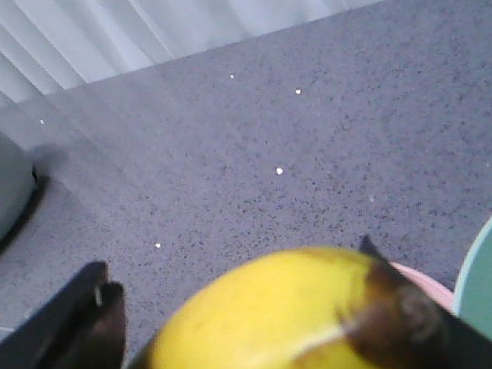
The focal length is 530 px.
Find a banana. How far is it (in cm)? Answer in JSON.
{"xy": [308, 335], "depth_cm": 6.9}
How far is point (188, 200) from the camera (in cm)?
57.1
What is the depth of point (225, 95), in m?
0.69
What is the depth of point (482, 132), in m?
0.41
